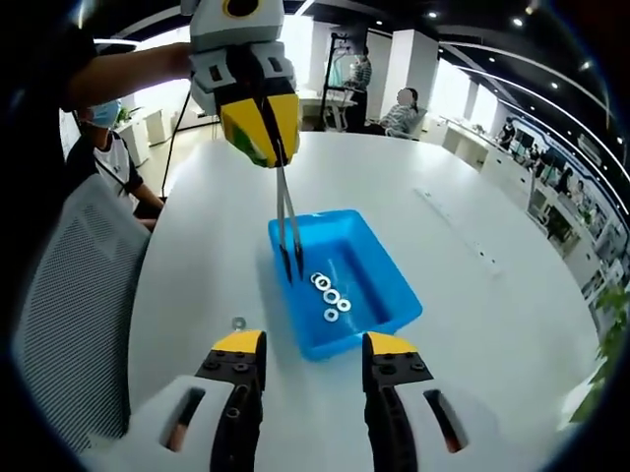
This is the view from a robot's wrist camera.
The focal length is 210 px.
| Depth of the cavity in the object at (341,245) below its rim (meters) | 0.05 |
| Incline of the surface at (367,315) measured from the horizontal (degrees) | 1 |
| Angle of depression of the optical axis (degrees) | 43 |
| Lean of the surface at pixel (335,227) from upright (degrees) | 9 |
